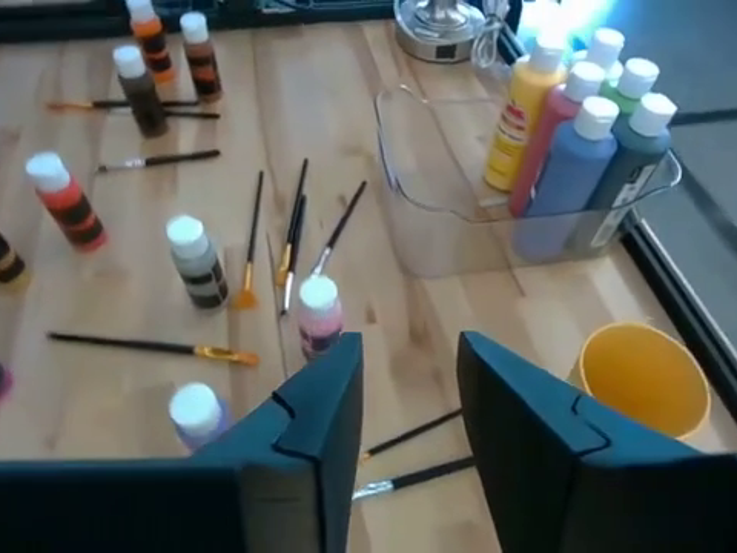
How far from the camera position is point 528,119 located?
18.37 inches

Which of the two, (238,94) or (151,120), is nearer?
(151,120)

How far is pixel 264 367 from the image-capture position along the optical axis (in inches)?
16.55

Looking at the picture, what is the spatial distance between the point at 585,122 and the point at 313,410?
0.377 meters

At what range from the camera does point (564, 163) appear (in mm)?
400

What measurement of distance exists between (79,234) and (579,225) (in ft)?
1.502

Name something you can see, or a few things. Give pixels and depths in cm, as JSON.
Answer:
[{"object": "brushes", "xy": [290, 229], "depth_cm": 50.4}, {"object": "pink bottle", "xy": [320, 314], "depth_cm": 34.8}]

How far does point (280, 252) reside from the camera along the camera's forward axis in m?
0.492

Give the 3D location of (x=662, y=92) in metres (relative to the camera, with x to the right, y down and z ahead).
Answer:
(1.295, -0.808, 2.160)

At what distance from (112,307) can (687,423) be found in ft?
1.498

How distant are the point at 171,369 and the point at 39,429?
10.3 cm

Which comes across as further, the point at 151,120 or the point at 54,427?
the point at 151,120

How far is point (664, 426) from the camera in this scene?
33.5 cm

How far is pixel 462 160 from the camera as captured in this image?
22.91 inches

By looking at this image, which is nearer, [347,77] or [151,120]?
[151,120]

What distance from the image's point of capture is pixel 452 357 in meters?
0.433

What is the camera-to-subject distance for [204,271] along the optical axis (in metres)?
0.400

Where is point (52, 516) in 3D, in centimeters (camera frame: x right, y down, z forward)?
(-2.3, 1.7, 3.6)
